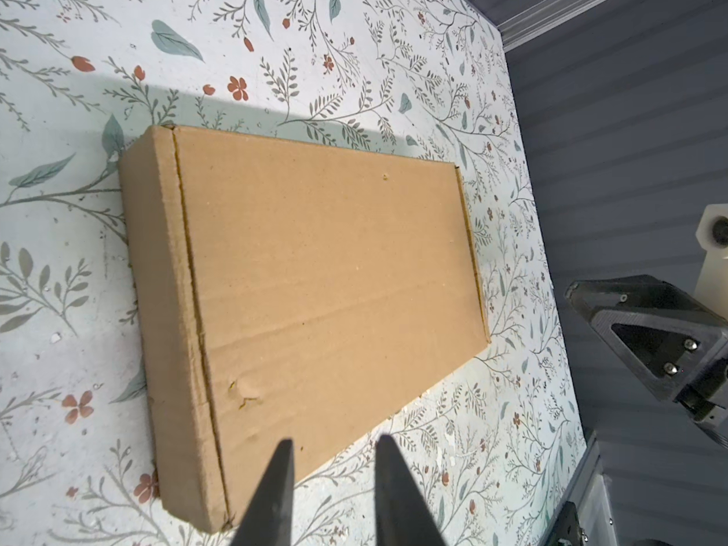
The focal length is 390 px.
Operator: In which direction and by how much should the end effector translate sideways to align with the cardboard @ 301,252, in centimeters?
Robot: left: 1.6 centimeters
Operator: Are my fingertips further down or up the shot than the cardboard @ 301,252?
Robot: down
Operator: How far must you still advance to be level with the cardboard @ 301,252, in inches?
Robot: ~4.9 inches
